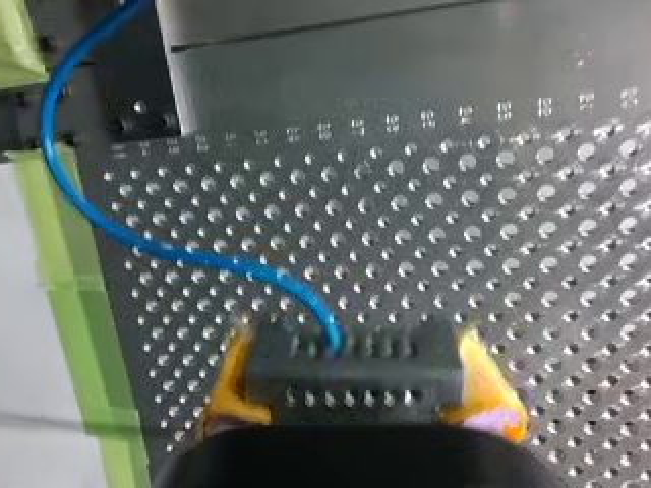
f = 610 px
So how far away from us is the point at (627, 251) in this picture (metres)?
Roughly 0.32 metres from the viewpoint.
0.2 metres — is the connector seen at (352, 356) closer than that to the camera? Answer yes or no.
yes
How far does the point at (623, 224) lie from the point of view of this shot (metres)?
0.32 metres, roughly.
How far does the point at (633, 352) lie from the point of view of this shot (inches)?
The camera is 13 inches from the point at (633, 352).
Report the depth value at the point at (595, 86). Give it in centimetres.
It's about 30 centimetres away.
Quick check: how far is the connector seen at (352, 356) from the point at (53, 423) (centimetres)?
Approximately 46 centimetres.
